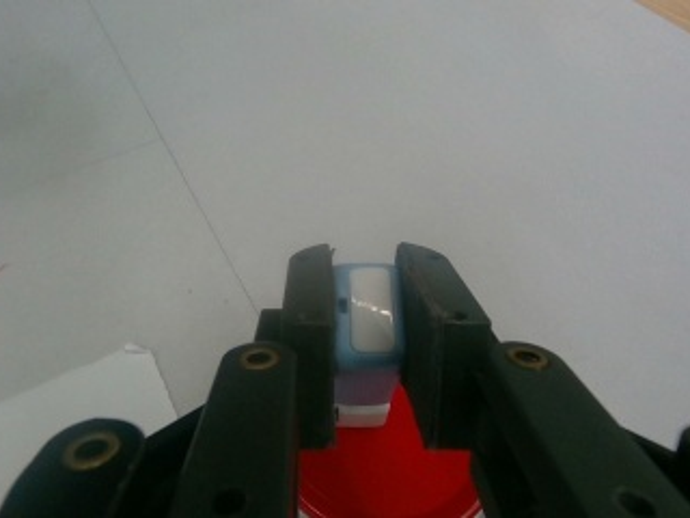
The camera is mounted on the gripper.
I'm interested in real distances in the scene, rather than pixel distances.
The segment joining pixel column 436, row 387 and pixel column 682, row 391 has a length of 13.6 centimetres.
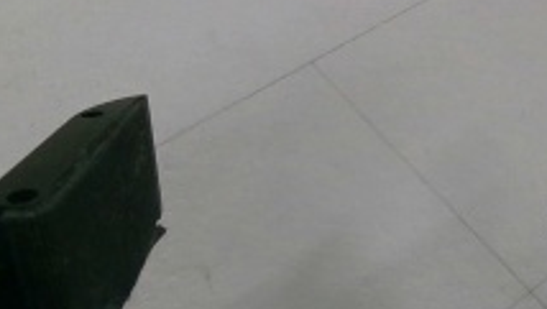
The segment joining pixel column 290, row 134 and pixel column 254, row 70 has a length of 2.7 centimetres.
